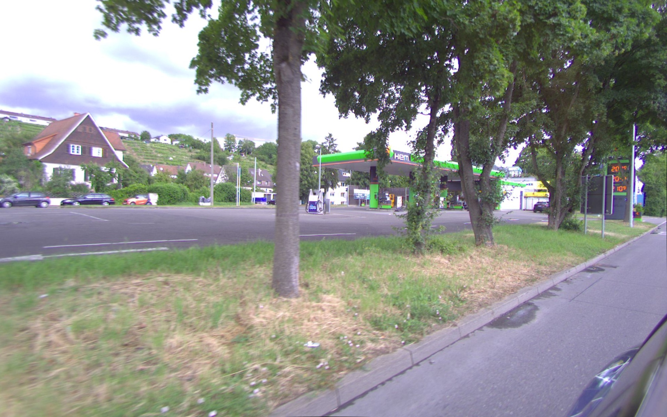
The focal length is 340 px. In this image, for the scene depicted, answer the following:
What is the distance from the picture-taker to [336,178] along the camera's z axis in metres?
79.4

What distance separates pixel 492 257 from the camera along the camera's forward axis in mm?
7856

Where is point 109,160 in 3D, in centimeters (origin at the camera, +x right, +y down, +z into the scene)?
(-2833, -546, 4449)

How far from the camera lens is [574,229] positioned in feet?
51.4

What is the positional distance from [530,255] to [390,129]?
4.54 m

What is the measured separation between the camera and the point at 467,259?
737 centimetres

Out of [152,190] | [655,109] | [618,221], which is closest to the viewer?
[655,109]

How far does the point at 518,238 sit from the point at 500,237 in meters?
0.59

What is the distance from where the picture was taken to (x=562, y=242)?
10862mm

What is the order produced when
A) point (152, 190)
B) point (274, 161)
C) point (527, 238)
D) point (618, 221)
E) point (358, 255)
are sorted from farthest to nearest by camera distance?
point (274, 161)
point (152, 190)
point (618, 221)
point (527, 238)
point (358, 255)

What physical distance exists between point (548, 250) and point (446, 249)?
353cm

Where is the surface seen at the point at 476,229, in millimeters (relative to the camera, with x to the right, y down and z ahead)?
(4098, 674, 9588)

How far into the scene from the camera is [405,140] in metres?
7.92

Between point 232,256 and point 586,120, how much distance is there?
1857cm

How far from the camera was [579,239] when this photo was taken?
11.4 m

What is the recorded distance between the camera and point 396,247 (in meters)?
7.79

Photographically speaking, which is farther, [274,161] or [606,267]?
[274,161]

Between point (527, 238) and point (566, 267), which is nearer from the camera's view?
point (566, 267)

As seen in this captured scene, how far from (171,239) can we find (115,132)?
5123cm

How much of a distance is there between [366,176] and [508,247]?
5240 cm

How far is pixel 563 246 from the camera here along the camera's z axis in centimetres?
996

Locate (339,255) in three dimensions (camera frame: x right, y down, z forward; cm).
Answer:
(21, 94, 653)

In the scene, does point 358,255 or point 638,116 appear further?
point 638,116
